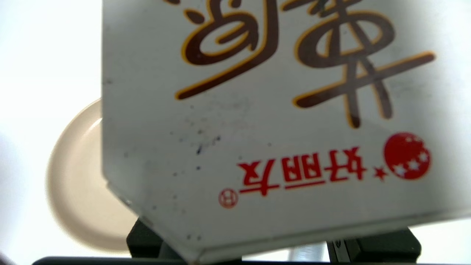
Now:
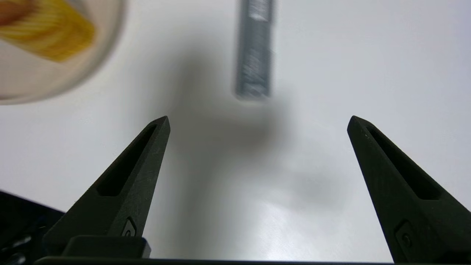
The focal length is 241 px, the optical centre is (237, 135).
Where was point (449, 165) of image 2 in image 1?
out of view
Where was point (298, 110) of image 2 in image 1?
out of view
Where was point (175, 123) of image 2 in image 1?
out of view
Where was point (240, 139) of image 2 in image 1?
out of view
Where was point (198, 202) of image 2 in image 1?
out of view
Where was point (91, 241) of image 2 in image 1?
on the gripper
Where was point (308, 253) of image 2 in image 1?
out of view
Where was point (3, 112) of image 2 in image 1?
[99, 246]
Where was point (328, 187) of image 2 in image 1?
out of view
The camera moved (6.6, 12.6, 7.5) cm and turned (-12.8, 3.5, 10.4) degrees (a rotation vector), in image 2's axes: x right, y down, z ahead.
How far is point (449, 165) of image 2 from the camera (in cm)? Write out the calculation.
Same point in image 1: out of view, so can't triangulate
Estimated depth ≈ 24.9 cm
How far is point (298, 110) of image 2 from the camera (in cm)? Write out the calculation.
Same point in image 1: out of view, so can't triangulate
Estimated depth ≈ 25.1 cm
